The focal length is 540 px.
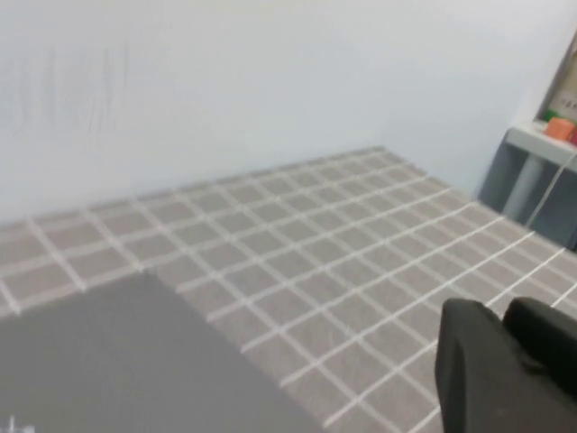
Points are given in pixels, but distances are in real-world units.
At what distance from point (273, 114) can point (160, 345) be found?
0.33 meters

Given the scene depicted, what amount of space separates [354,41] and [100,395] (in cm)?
50.0

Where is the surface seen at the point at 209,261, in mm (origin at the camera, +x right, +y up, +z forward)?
(-63, -32, 468)

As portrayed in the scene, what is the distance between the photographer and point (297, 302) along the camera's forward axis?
0.44m

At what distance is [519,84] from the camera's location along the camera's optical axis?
1.04 metres

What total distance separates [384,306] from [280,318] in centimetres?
9.8

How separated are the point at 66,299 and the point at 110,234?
0.09 metres

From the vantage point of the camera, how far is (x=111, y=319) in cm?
38.3

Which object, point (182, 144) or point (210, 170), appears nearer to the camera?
point (182, 144)

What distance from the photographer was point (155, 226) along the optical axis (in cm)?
49.7

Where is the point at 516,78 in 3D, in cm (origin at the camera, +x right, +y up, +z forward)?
(42.9, 26.8, 101.6)

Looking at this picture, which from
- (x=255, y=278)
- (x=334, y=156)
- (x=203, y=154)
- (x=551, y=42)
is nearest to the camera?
(x=255, y=278)

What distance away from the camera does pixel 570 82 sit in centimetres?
113.8

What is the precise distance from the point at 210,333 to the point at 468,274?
0.28 meters

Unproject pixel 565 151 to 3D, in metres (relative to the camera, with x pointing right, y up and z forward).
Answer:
(0.552, 0.142, 1.077)

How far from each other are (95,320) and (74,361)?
0.128 feet

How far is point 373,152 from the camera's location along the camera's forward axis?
77.5cm

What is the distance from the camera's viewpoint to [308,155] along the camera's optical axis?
70.3cm

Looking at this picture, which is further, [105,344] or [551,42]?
[551,42]

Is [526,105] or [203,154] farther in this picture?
[526,105]

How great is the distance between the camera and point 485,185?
3.833 feet

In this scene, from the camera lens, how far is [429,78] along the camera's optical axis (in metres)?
0.81

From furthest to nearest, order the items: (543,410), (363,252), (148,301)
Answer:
(363,252), (148,301), (543,410)
